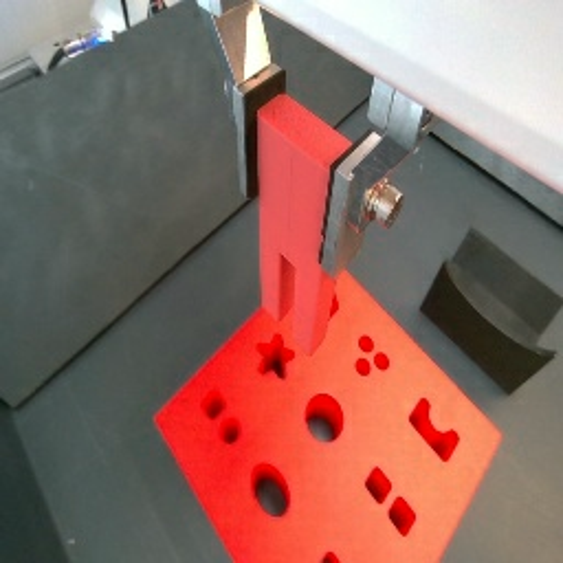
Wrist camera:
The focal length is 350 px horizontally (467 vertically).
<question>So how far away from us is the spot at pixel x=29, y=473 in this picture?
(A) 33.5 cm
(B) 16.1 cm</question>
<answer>A</answer>
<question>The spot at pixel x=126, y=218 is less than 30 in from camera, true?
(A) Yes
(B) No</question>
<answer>A</answer>
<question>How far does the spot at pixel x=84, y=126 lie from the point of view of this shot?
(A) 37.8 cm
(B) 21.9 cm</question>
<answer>A</answer>
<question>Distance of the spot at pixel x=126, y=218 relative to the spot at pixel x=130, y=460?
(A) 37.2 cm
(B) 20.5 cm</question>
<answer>B</answer>
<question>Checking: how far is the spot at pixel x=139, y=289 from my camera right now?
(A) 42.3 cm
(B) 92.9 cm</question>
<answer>A</answer>
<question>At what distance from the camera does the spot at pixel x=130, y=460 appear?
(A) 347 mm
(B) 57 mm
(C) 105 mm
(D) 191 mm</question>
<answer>A</answer>
